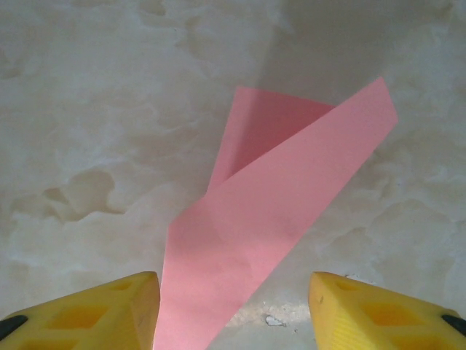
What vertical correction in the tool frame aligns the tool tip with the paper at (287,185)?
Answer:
1.7 centimetres up
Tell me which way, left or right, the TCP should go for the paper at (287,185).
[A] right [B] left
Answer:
[A] right
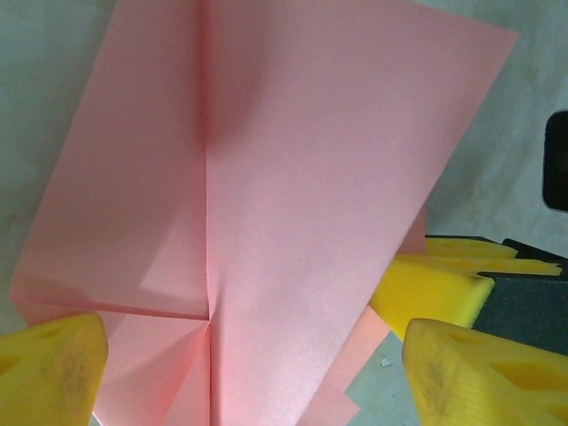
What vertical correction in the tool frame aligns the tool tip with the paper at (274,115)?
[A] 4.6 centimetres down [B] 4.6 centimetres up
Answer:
[B] 4.6 centimetres up
